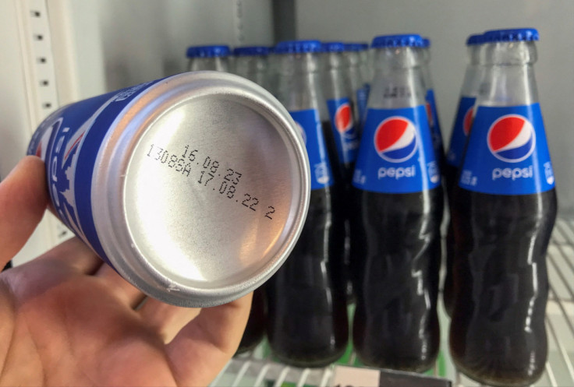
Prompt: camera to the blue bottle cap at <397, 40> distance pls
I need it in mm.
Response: ~400 millimetres

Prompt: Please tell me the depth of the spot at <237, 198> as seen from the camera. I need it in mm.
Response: ~294 millimetres

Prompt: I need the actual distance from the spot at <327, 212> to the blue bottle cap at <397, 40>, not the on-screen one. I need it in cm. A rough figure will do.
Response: ~12 centimetres

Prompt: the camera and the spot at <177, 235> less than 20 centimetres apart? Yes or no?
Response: no

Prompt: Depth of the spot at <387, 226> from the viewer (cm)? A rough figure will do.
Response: ~41 centimetres

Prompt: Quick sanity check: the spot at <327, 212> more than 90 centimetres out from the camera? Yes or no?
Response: no

